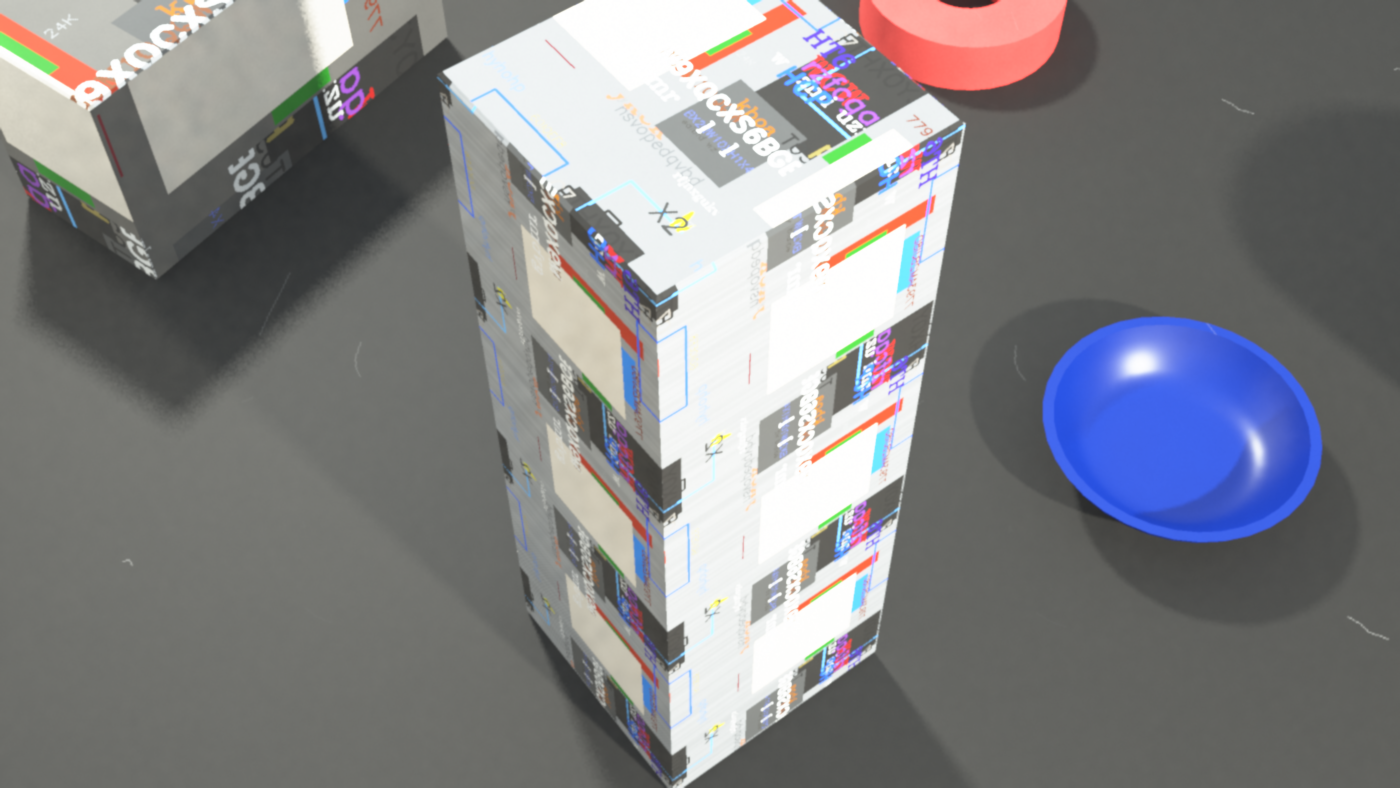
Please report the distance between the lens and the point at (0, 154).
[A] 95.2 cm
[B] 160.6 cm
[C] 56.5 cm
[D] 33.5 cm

[C] 56.5 cm

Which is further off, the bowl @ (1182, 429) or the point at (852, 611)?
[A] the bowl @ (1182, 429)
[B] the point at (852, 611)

[A] the bowl @ (1182, 429)

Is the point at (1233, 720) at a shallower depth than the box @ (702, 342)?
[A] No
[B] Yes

[A] No

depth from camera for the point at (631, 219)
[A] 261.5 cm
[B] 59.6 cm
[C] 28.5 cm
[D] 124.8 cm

[C] 28.5 cm

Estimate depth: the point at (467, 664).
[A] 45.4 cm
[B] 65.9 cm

[A] 45.4 cm

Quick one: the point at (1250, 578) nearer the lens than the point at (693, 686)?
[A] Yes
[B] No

[B] No

